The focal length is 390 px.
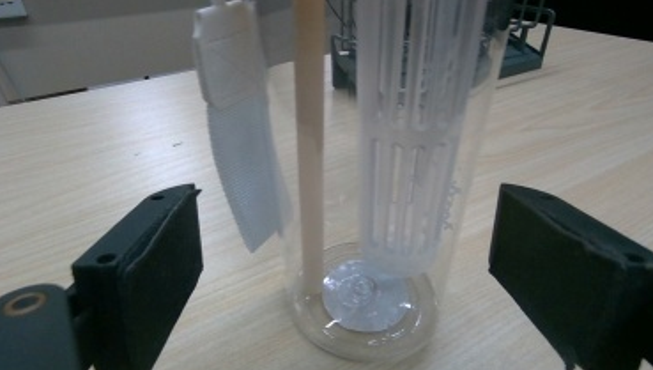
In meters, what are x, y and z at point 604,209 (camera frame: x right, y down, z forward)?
(0.171, 0.015, 0.241)

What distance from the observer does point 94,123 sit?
0.365 metres

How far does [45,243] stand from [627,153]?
40.9 centimetres

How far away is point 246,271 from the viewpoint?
201 millimetres

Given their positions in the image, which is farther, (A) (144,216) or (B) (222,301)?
(B) (222,301)

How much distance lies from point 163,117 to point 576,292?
37.4 cm

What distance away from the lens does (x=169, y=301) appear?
0.080 metres

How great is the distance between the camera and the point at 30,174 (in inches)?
11.36

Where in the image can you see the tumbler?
(383, 158)

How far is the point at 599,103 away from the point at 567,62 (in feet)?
0.444

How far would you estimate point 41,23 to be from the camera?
4.174ft

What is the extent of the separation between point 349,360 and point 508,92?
1.145 feet

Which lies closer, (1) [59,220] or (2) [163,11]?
(1) [59,220]

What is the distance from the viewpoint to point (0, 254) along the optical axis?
21.6 cm

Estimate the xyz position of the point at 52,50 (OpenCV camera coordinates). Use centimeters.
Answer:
(-98.2, -48.1, 132.6)

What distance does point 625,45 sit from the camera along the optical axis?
0.546 m

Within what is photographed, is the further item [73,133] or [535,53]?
[535,53]

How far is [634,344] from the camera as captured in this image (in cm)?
6.8
